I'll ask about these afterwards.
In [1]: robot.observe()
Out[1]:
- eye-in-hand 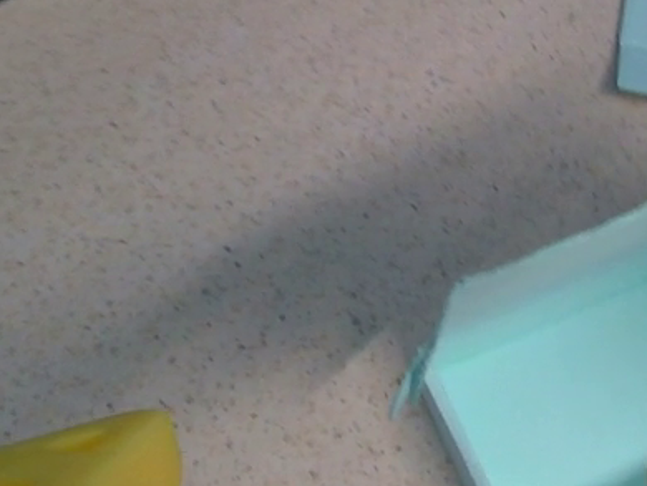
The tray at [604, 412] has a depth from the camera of 30.8 centimetres.
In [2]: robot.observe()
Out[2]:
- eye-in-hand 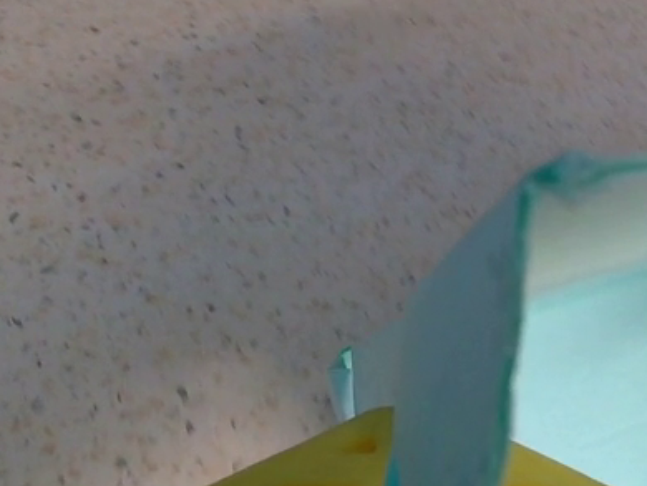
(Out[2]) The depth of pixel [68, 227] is 24.6 centimetres.
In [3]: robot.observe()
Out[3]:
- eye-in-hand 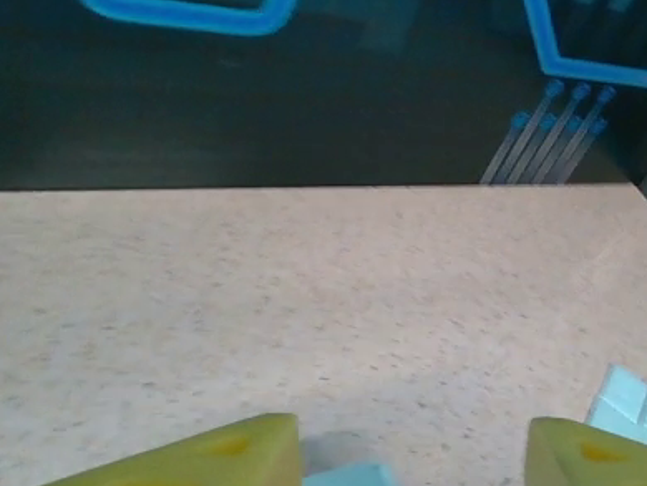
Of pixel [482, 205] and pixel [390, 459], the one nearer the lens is pixel [390, 459].
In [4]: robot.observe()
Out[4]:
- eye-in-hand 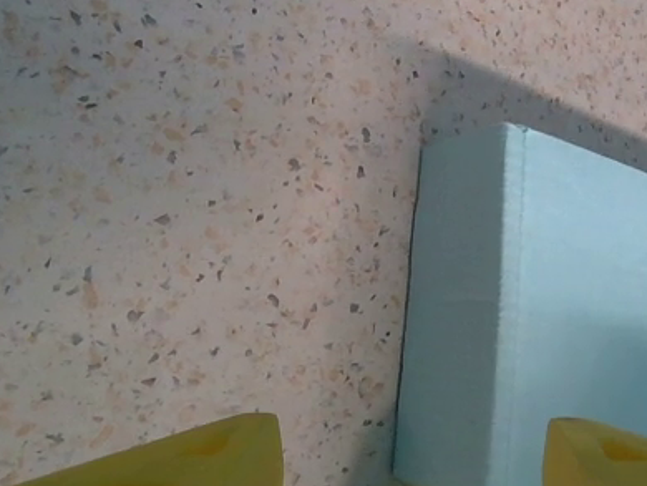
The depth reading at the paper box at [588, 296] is 18.1 centimetres.
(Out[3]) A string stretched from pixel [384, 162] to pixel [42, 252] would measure 28.4 centimetres.
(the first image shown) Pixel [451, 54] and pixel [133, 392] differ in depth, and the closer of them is pixel [133, 392].
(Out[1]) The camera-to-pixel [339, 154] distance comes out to 39.1 centimetres.
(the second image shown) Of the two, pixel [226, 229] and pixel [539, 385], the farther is pixel [226, 229].
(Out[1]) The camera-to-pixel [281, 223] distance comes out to 37.6 centimetres.
